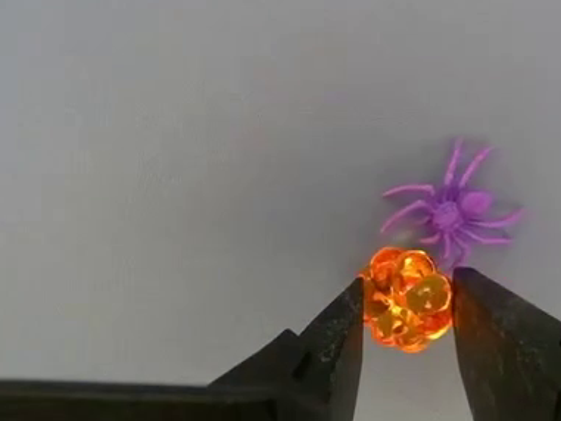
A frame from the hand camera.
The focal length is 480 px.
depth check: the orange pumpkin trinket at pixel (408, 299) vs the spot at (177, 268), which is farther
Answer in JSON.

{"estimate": "spot at (177, 268)"}

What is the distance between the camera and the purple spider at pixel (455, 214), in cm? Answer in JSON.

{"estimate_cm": 11.3}

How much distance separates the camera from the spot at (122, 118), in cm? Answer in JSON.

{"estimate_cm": 11.9}

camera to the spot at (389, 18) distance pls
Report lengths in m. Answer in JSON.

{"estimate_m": 0.108}

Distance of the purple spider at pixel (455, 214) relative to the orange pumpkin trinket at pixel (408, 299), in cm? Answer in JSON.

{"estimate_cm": 2.8}

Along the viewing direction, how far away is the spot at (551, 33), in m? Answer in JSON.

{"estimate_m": 0.105}

